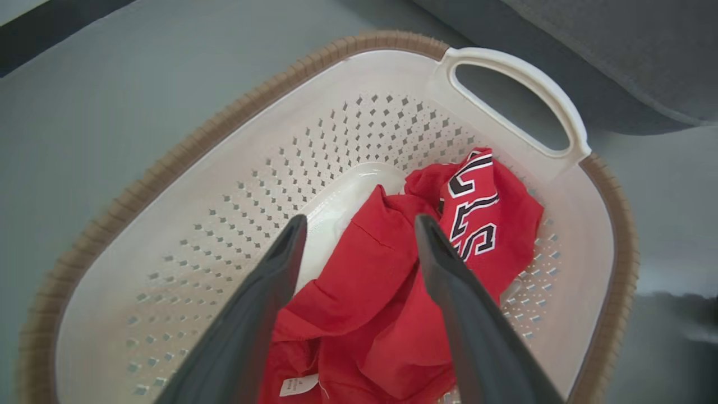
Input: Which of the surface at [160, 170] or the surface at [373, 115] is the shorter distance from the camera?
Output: the surface at [160, 170]
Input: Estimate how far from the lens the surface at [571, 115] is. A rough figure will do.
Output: approximately 6 inches
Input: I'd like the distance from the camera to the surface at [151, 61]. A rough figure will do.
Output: approximately 12 inches
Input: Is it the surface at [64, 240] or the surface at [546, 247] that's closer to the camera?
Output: the surface at [546, 247]
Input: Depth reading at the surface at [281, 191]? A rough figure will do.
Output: approximately 9 inches
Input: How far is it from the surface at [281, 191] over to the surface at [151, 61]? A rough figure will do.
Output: approximately 11 inches
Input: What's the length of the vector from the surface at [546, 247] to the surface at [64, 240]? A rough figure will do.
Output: approximately 17 inches
